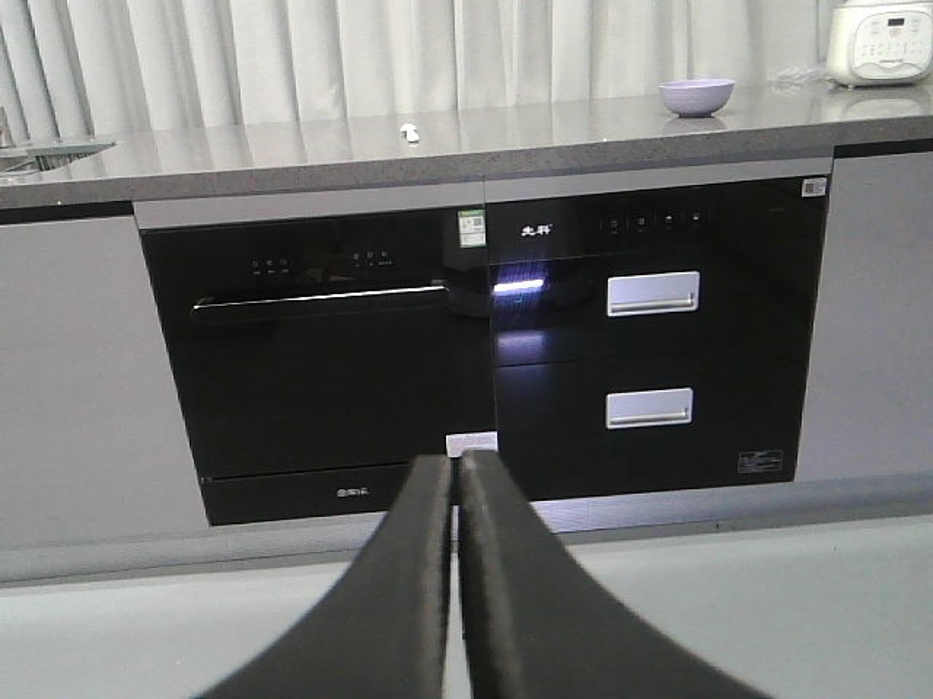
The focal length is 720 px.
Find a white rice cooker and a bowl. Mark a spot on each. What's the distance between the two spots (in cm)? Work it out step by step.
White rice cooker: pixel (882, 41), depth ≈ 147.7 cm
Bowl: pixel (697, 96), depth ≈ 128.5 cm
Difference across the image ≈ 47.2 cm
Depth difference = 147.7 − 128.5 = 19.2 cm
Distance = √(difference across the image² + depth difference²) = √(47.2² + 19.2²) = 51.0 cm
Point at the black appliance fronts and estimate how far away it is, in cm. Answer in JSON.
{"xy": [336, 364], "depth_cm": 131.7}
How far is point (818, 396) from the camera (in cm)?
138.2
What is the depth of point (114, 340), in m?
1.276
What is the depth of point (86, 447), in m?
1.357
